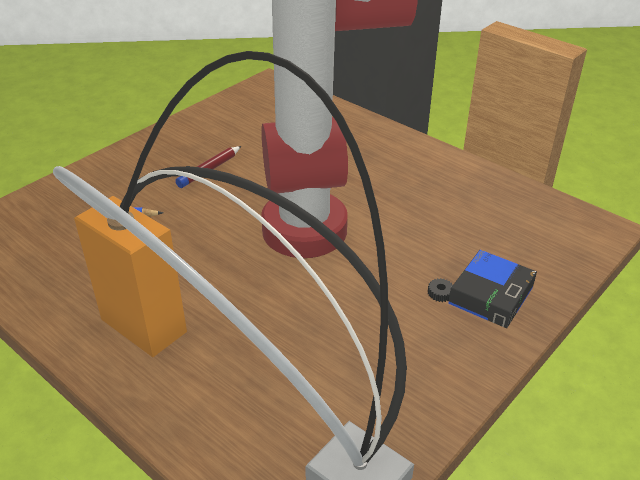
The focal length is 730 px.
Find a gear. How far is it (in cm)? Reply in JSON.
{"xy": [439, 290], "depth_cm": 87.4}
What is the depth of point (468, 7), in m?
3.681
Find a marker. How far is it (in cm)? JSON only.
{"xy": [210, 163], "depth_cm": 107.9}
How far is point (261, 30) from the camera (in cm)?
367.3
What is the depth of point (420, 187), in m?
1.058
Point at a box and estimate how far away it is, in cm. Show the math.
Position in the image: (492, 288)
Edges: (461, 274), (523, 300)
Size in pixels = √((523 - 461)² + (300 - 274)²) = 67 px
Real size ≈ 7.8 cm
Distance from the camera = focal length × real size / size in pixels = 730 × 7.8 / 67 = 85.0 cm
